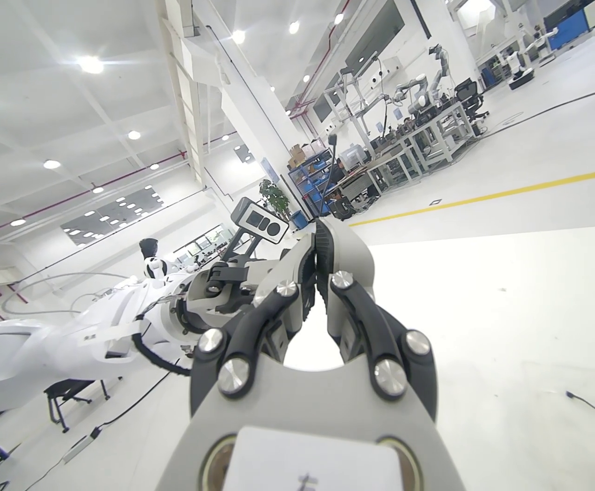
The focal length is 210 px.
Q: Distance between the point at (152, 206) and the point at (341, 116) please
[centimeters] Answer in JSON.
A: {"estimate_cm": 617.0}
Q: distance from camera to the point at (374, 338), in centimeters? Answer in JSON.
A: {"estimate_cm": 6.7}
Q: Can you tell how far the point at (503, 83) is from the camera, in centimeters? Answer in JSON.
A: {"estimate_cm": 521.5}
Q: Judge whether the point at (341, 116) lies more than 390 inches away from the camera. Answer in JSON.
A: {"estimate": false}
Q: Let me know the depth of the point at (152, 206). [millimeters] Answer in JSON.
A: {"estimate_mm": 6401}
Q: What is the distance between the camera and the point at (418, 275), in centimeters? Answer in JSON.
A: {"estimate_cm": 51.9}
